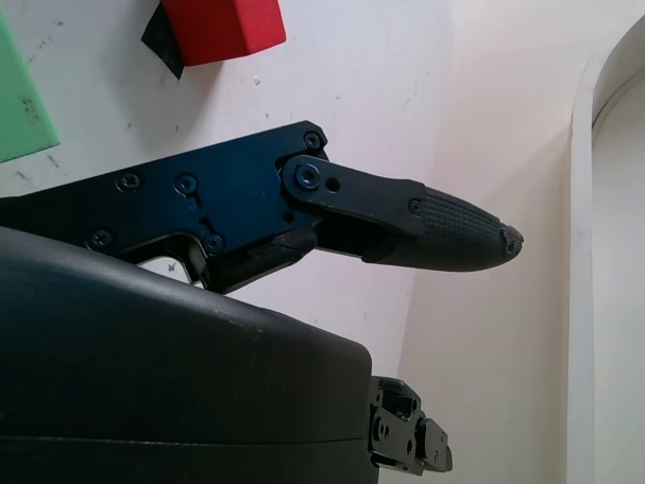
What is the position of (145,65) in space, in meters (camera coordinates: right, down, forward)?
(-0.096, -0.095, 0.228)

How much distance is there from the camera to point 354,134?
1.500 feet

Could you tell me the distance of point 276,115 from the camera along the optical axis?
33.3 centimetres

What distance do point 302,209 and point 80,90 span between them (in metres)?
0.17

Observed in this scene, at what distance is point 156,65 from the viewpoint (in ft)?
0.77

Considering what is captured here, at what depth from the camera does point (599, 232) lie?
0.79m

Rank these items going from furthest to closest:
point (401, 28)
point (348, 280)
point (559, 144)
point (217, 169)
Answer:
point (559, 144) → point (401, 28) → point (348, 280) → point (217, 169)

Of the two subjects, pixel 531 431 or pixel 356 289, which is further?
pixel 531 431

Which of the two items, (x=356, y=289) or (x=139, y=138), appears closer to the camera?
(x=139, y=138)

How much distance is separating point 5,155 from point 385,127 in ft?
1.51

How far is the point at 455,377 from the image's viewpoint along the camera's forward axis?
2.209 feet

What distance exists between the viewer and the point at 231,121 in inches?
11.36

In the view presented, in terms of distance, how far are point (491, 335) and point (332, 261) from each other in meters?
0.40

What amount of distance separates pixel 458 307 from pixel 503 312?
76mm

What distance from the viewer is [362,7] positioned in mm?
460

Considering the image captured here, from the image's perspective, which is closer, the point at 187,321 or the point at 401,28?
the point at 187,321

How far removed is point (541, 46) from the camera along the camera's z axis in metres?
0.89

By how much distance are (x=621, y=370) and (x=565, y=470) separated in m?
0.24

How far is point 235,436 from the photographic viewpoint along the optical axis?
0.221 ft

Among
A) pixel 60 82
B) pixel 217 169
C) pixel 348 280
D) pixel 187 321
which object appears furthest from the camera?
pixel 348 280

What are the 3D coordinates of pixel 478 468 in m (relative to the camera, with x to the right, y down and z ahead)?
(0.242, 0.351, 0.630)

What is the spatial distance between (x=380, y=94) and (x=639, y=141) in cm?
66.0

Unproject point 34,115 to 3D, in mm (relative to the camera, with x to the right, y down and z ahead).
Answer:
(-93, -41, 137)
